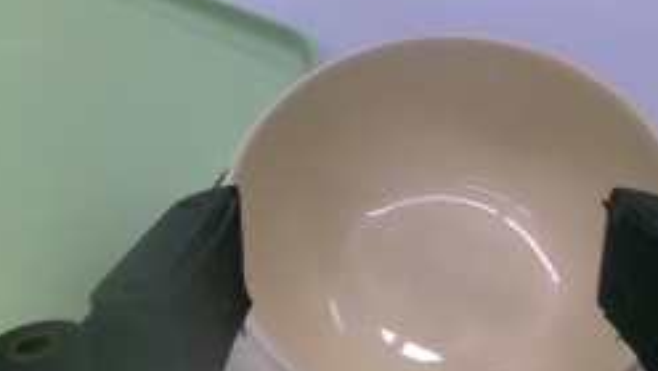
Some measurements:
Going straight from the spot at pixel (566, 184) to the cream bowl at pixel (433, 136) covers 4.7 centimetres.
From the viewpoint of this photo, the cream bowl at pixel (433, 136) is 19.6 centimetres away.
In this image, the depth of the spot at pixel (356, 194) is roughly 20.2 centimetres.
